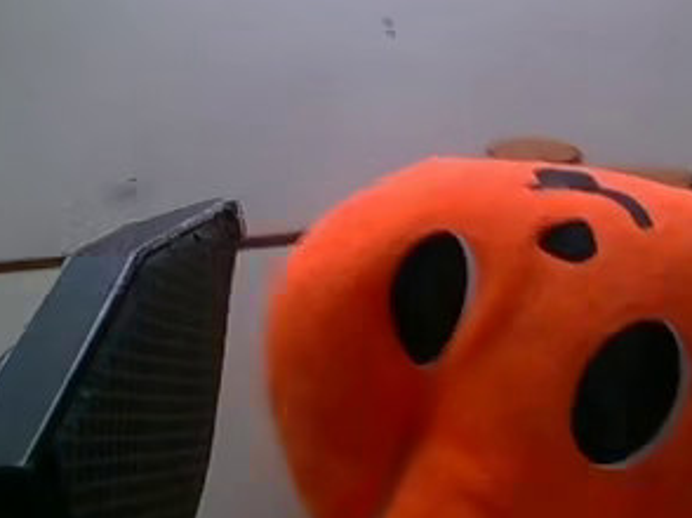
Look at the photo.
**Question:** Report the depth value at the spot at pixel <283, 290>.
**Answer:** 14.9 centimeters

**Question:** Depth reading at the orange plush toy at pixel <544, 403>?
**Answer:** 12.9 centimeters

